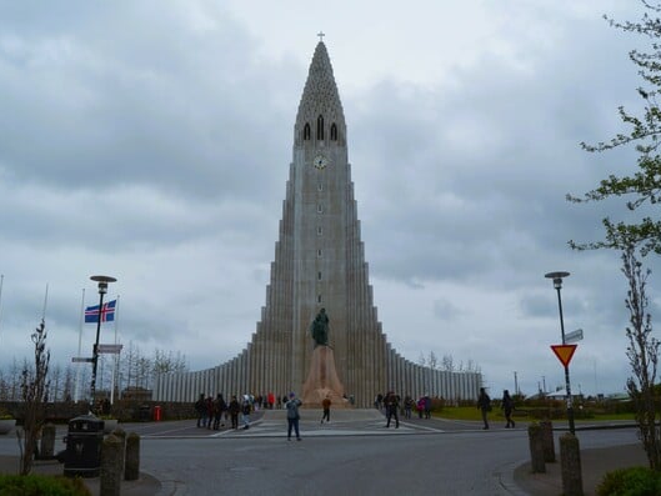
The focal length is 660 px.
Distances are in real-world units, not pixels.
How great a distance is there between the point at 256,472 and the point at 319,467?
1424mm

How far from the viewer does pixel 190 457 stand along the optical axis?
16.8 metres

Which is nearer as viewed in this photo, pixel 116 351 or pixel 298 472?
pixel 298 472

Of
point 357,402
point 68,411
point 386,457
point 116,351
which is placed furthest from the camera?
point 357,402

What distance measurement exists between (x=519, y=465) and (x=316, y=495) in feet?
18.5

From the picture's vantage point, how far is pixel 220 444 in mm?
21200

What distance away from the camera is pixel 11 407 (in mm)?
37826

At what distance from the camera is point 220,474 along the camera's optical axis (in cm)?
1346

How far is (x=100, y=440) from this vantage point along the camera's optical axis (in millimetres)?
13363

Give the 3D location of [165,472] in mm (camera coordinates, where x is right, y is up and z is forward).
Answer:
(-3476, -4740, 13927)

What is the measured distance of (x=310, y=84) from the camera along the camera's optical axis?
74685mm

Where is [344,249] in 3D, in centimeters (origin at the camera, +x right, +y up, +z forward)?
(142, -13, 6844)

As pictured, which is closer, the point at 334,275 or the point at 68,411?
the point at 68,411

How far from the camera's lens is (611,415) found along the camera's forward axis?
40.1m

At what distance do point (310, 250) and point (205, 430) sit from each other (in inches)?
1535

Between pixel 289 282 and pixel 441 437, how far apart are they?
149 ft

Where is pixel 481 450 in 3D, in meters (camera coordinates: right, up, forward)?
(4.06, -5.44, 17.77)

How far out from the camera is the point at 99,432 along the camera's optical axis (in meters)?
13.4

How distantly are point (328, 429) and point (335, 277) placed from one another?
3851 centimetres

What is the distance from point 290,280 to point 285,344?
654 cm

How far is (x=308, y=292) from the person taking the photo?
2652 inches

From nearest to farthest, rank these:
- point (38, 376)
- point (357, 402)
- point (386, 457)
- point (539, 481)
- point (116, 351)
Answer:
point (38, 376)
point (539, 481)
point (386, 457)
point (116, 351)
point (357, 402)

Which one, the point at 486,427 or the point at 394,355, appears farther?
the point at 394,355
